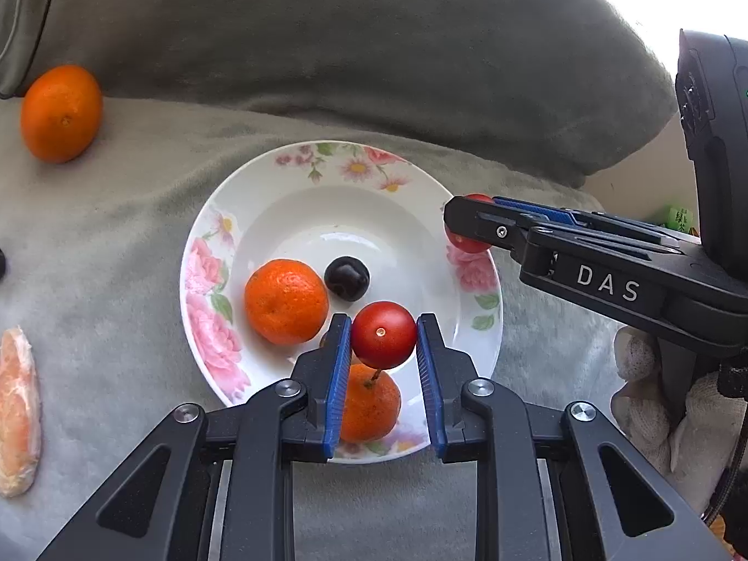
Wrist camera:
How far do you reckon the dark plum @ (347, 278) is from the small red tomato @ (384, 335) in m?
0.073 metres.
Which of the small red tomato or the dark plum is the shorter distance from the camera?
The small red tomato.
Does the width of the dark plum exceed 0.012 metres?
Yes.
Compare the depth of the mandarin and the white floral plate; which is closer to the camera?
The mandarin.
